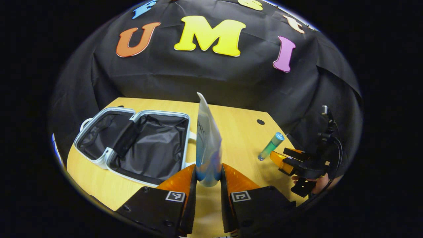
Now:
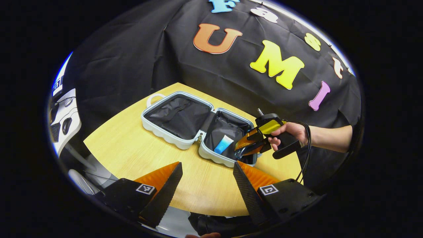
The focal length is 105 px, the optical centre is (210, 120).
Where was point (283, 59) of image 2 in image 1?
[212, 26]
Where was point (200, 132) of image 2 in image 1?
[106, 149]
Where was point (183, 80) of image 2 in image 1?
[121, 93]
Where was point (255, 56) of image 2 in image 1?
[177, 36]
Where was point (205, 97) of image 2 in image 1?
[143, 103]
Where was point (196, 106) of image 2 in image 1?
[120, 118]
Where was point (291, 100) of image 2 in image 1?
[246, 68]
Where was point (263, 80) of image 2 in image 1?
[197, 58]
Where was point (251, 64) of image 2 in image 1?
[176, 46]
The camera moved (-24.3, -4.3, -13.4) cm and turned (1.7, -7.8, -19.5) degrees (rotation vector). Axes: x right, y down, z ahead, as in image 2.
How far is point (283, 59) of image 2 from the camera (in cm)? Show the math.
Same point in image 1: (212, 26)
Lens distortion: too large to triangulate
Depth ≈ 45.8 cm
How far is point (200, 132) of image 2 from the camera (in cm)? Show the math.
Same point in image 1: (106, 149)
Lens distortion: too large to triangulate
Depth ≈ 33.9 cm
